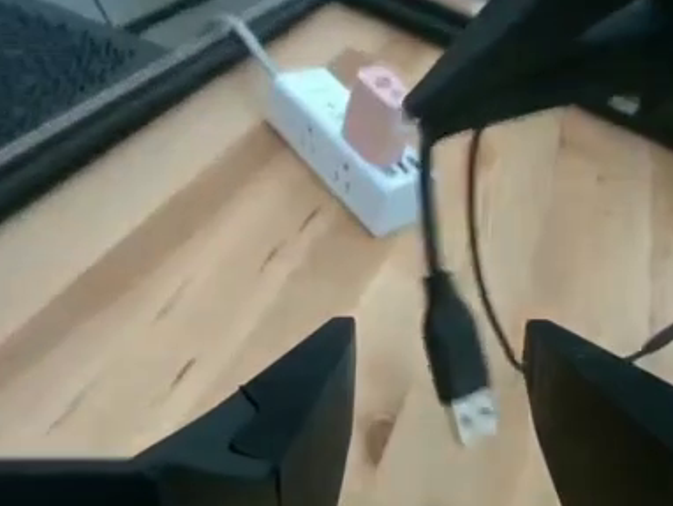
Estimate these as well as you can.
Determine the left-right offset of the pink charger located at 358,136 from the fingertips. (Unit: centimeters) Left: 3.2cm.
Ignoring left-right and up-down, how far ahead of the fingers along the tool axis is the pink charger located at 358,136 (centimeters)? 26.4cm.
